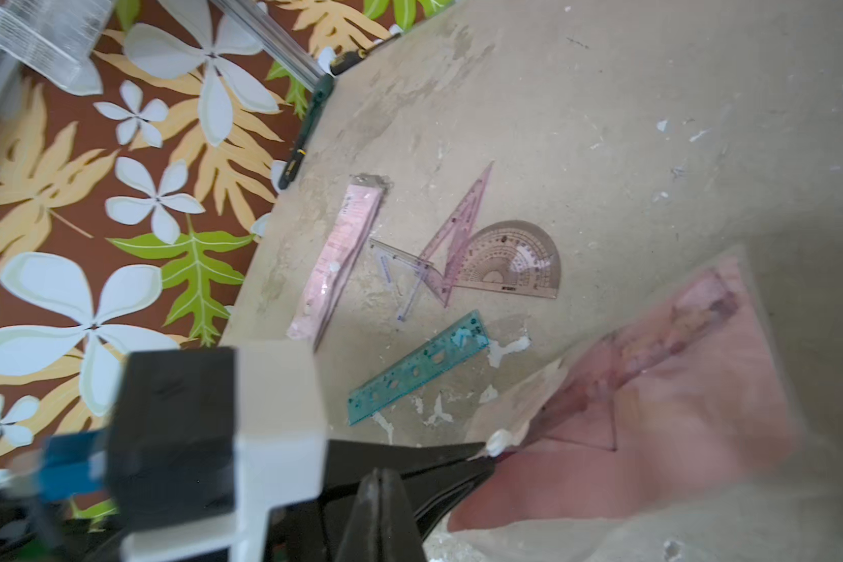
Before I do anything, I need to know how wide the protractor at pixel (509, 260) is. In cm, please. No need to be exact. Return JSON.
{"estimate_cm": 6}
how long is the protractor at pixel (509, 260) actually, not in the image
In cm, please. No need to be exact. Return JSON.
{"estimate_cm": 8}
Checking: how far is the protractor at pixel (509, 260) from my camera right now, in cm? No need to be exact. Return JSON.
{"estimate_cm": 27}
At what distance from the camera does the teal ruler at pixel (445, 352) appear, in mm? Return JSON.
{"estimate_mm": 282}
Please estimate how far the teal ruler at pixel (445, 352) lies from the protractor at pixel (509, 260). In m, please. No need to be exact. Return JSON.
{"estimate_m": 0.08}
